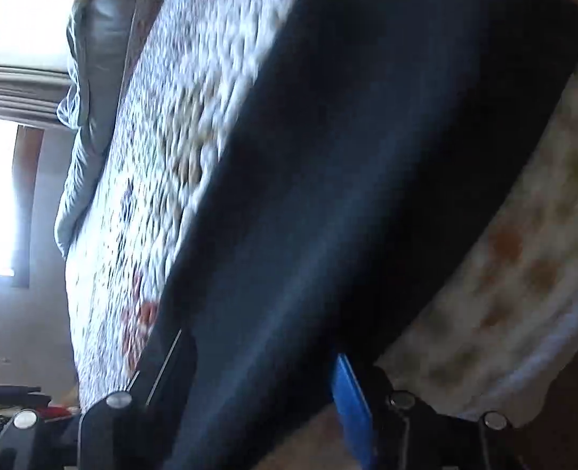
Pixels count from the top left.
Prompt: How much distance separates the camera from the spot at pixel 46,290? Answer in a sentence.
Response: I'd say 208.8 cm.

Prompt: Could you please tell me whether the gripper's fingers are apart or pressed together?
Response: The gripper's fingers are apart.

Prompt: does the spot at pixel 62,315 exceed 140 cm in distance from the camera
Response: yes

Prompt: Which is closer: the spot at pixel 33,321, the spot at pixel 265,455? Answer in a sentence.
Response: The spot at pixel 265,455 is nearer the lens.

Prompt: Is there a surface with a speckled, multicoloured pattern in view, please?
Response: Yes, there is a speckled, multicoloured surface in view.

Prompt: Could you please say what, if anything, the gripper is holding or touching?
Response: Dark fabric lies right by the gripper's fingers, but it isn't clear whether they are gripping it.

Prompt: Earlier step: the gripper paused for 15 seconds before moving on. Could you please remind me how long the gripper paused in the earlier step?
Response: 15 seconds

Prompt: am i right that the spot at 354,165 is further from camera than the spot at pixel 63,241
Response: no

